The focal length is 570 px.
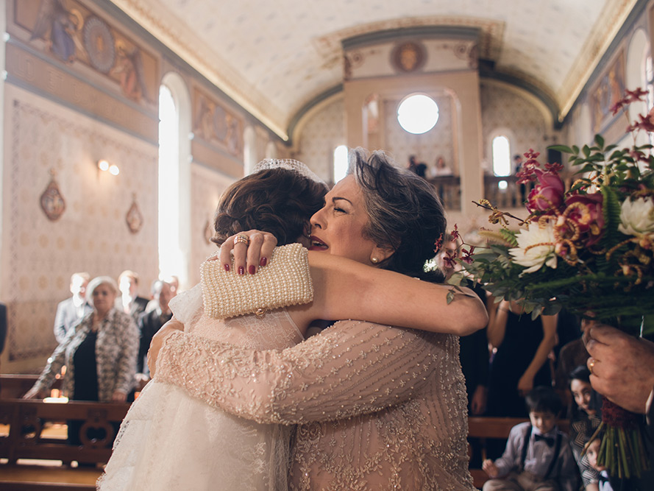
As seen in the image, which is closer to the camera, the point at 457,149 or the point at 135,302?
the point at 135,302

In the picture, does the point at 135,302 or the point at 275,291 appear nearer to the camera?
the point at 275,291

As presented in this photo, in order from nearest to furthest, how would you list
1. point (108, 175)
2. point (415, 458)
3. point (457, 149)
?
point (415, 458), point (108, 175), point (457, 149)

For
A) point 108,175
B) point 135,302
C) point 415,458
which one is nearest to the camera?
point 415,458

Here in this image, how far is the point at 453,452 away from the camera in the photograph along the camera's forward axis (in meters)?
1.67

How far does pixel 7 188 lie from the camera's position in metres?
8.37

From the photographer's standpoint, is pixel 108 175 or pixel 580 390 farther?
pixel 108 175

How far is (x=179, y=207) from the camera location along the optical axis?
14.0 metres

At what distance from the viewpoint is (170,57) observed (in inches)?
527

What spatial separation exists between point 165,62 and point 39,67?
174 inches

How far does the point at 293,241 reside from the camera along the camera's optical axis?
200cm

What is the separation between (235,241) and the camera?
1572 mm

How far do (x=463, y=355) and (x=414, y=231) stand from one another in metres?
2.57

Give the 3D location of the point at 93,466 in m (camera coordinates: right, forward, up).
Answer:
(-1.98, 4.82, -1.87)

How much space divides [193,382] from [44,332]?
8655 millimetres

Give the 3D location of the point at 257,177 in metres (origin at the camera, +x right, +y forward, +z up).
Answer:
(-0.25, 2.04, 0.24)

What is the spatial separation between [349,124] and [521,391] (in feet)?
43.2

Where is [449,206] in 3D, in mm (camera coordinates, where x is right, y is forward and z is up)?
(3656, 16809, 1161)

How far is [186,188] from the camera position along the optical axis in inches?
557

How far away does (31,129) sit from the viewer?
8929 mm

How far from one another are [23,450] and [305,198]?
3824mm

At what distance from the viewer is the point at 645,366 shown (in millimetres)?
1351

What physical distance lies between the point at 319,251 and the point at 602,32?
14.8 metres
